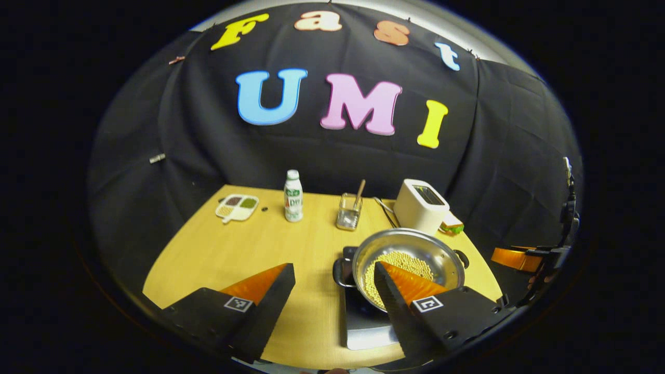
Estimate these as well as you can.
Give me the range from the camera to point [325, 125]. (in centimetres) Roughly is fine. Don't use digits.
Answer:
Seventy-one centimetres
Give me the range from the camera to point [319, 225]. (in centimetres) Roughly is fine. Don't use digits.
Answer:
Fifty-nine centimetres
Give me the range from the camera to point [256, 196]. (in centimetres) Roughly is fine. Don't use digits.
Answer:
Seventy-two centimetres
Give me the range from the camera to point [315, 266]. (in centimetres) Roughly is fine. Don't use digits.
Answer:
Forty-one centimetres
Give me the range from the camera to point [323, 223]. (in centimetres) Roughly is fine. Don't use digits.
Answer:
Sixty centimetres
